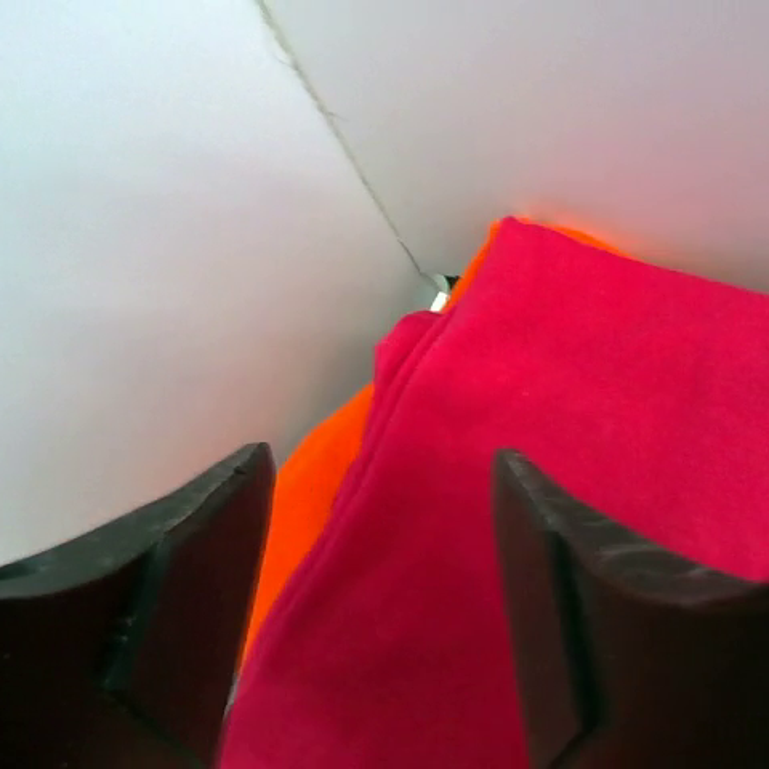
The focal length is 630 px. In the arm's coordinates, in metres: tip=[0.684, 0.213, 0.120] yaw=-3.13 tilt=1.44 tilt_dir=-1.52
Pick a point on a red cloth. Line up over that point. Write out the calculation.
Red cloth: pixel (745, 425)
Going straight down, the gripper lands at: (434, 522)
Gap right in the picture ≈ 0.089 m
Gap up in the picture ≈ 0.017 m
Picture right, in the arm's axes = (cos(yaw), sin(yaw)) = (cos(-3.13), sin(-3.13)) = (-1.000, -0.012)
Picture up, in the arm's axes = (-sin(yaw), cos(yaw)) = (0.012, -1.000)
Move = gap right × picture right + gap up × picture up = 0.089 × (-1.000, -0.012) + 0.017 × (0.012, -1.000) = (-0.089, -0.018) m
New position = tip + move = (0.684, 0.213) + (-0.089, -0.018) = (0.595, 0.195) m
Length of the move = √((-0.089)² + (-0.018)²) = 0.091 m
Lined up to begin with (within 0.02 m)? 0.091 ≥ 0.02, so no
